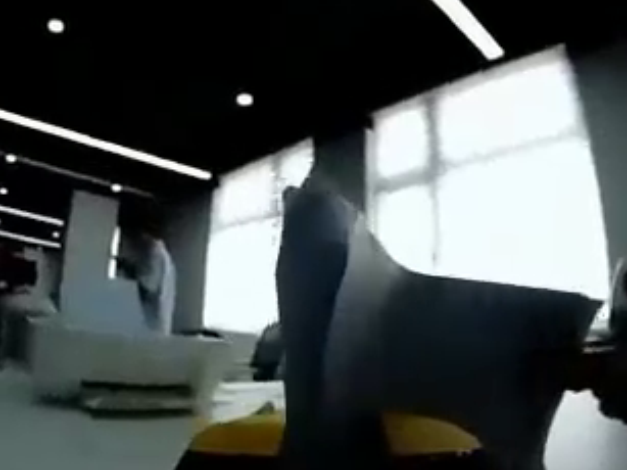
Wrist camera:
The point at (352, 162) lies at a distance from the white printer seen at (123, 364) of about 2.91 metres.
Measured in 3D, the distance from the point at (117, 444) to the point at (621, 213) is 2.45 metres.
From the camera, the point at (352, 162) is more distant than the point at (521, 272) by 1.11 metres.
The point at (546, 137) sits 2.34 metres from the camera.
